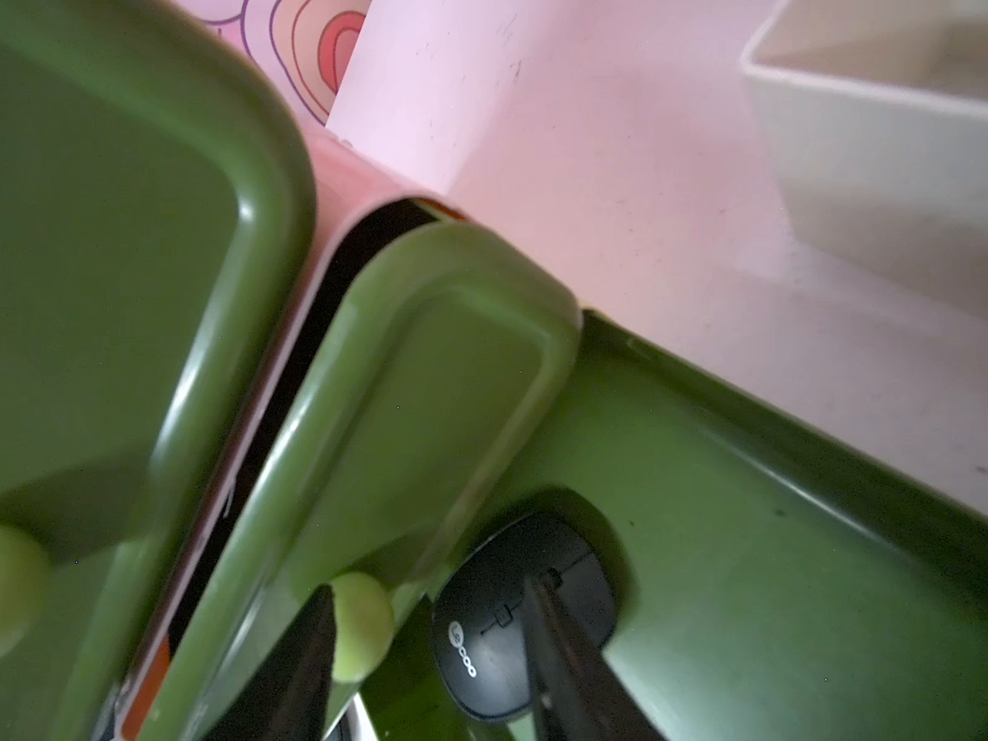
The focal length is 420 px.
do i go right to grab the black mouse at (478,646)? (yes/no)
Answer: Yes.
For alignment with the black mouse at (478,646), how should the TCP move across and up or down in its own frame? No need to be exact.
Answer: Move 2 centimeters right and 8 centimeters down.
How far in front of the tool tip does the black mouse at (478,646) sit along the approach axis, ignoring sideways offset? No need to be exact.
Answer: 4 centimeters more.
